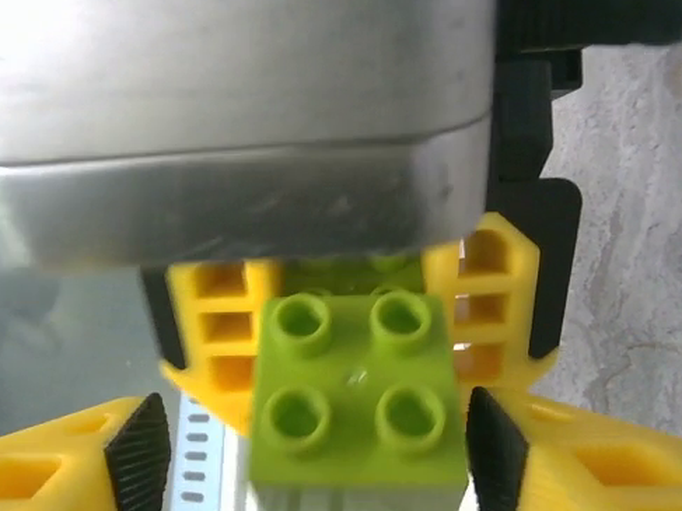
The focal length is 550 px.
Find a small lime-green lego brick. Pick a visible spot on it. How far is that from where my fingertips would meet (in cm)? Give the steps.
Where the fingertips would meet: at (316, 418), depth ≈ 9.3 cm
Small lime-green lego brick: at (378, 275), depth ≈ 10.6 cm
Forward = object depth − fingertip depth = 10.6 − 9.3 = 1.3 cm
Right of the fingertips ≈ 1.2 cm
Down from the fingertips ≈ -2.3 cm
Distance = √(forward² + right² + down²) = √(1.3² + 1.2² + (-2.3)²) = 2.9 cm
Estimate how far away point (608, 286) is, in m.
0.230
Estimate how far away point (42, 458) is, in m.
0.071
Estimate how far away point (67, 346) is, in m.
0.437
